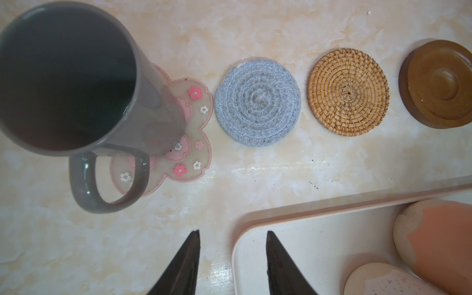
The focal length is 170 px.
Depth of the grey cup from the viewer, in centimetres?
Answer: 12.3 centimetres
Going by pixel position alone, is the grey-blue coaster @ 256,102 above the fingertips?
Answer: Yes
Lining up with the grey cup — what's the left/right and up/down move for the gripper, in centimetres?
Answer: Left 12.3 centimetres / up 7.5 centimetres
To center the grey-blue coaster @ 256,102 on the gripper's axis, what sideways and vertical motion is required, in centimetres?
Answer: Right 2.9 centimetres / up 4.0 centimetres
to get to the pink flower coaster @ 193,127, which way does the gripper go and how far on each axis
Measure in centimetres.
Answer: Left 4.9 centimetres / up 1.3 centimetres / forward 12.9 centimetres
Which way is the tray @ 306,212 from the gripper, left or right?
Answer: Right
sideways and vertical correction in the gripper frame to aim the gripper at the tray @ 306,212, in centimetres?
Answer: Right 9.0 centimetres / down 7.2 centimetres
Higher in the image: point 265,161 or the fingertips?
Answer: Point 265,161
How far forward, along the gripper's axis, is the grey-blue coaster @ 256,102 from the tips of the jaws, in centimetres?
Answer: 14.4 centimetres
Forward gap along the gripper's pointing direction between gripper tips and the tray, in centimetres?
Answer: 8.3 centimetres
